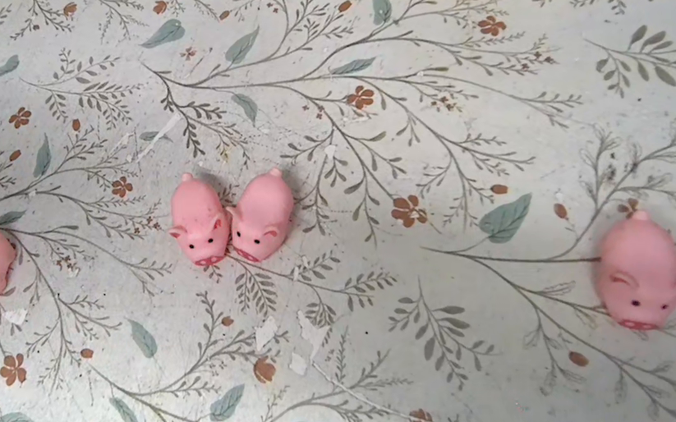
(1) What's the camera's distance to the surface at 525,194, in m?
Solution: Its depth is about 0.330 meters.
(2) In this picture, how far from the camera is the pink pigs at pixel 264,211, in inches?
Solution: 12.1 inches, roughly.
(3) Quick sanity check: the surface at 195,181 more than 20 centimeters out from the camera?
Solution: yes
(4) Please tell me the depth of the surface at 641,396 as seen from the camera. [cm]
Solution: Approximately 29.5 centimeters.
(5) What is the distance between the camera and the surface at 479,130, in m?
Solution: Roughly 0.343 meters.
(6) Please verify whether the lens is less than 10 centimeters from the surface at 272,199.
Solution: no
